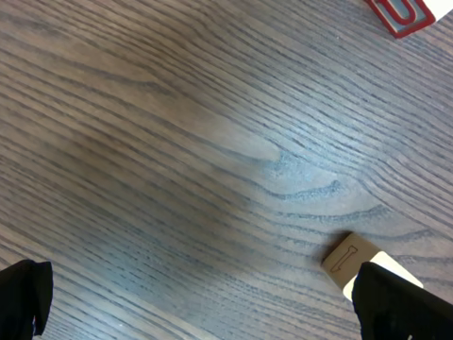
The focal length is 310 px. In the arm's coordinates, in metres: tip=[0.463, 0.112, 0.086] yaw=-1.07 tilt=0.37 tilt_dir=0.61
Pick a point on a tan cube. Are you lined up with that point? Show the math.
Tan cube: pixel (356, 251)
Where the gripper would land: (195, 215)
Error right in the picture ≈ 0.088 m
Error up in the picture ≈ -0.015 m
Picture right, in the arm's axes = (cos(yaw), sin(yaw)) = (cos(-1.07), sin(-1.07)) = (0.480, -0.877)
Picture up, in the arm's axes = (-sin(yaw), cos(yaw)) = (0.877, 0.480)
Move = error right × picture right + error up × picture up = 0.088 × (0.480, -0.877) + (-0.015) × (0.877, 0.480) = (0.029, -0.084) m
New position = tip + move = (0.463, 0.112) + (0.029, -0.084) = (0.492, 0.028) m
Distance to move = √(0.029² + (-0.084)²) = 0.089 m
Lined up (within 0.02 m)? 0.089 ≥ 0.02, so no
